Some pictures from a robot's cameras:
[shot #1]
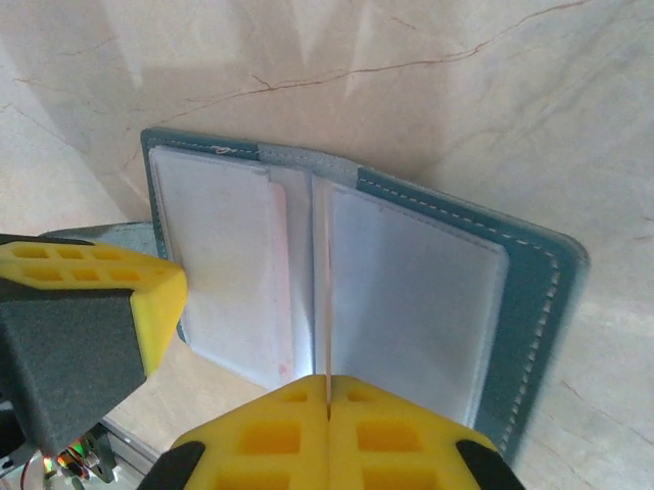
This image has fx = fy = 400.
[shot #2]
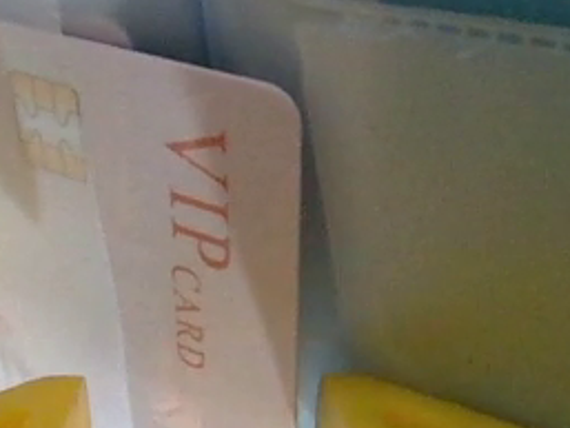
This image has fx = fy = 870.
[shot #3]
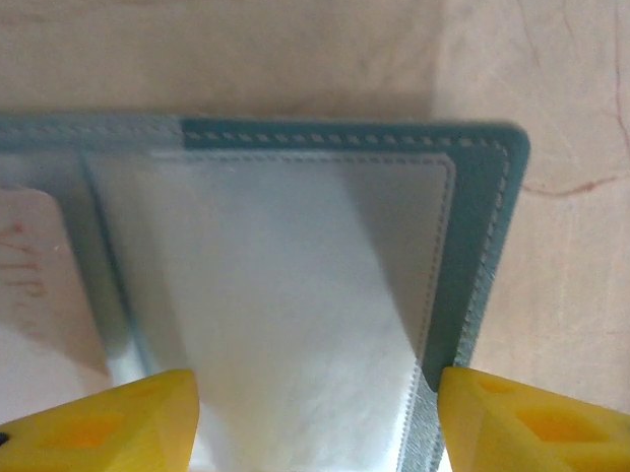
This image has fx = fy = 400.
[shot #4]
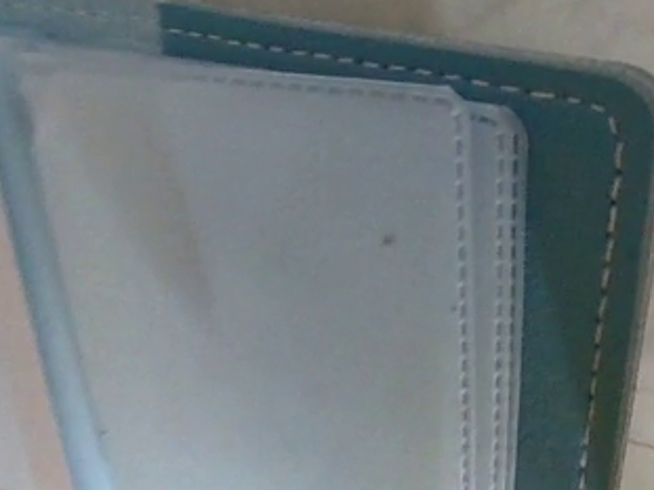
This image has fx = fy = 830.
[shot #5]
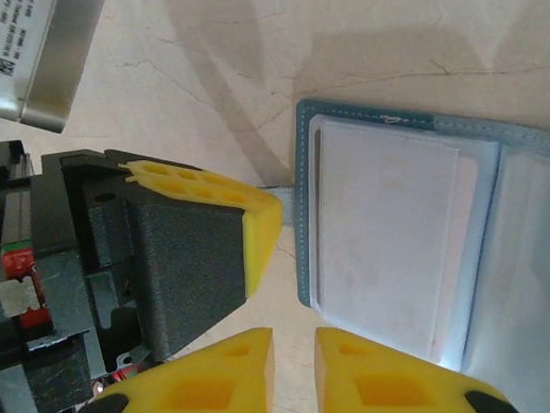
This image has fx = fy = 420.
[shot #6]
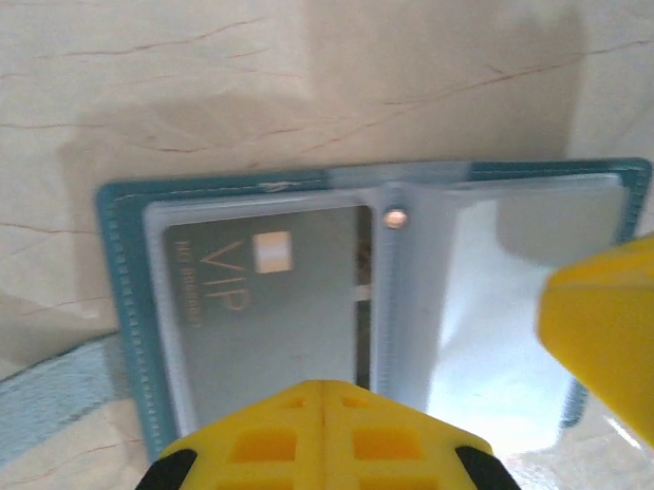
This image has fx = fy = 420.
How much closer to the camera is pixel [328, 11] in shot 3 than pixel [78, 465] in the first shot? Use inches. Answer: 12.1 in
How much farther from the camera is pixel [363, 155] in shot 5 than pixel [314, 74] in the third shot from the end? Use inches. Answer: 2.1 in
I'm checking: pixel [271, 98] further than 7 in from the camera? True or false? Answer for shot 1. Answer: false
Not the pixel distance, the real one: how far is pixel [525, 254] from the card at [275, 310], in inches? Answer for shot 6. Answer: 2.8 in
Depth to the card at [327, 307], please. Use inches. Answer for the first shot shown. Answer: 5.1 in
